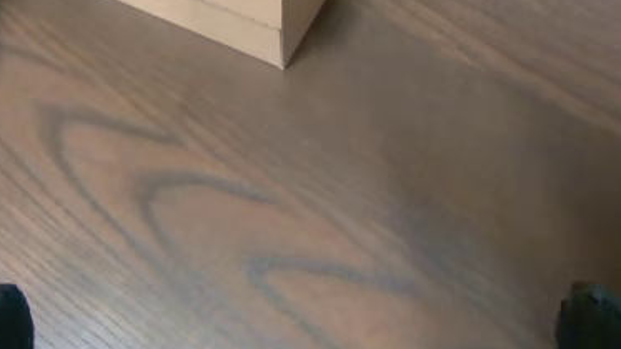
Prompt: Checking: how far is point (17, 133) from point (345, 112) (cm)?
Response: About 25.1cm.

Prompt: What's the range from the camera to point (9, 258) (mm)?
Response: I'd estimate 369mm.

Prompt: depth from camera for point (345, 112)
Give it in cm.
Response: Close to 41.2cm.

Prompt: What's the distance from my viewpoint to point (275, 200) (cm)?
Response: 38.8cm from the camera.

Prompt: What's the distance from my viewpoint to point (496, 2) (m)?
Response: I'd say 0.450m.

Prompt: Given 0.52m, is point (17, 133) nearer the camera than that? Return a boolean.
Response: True

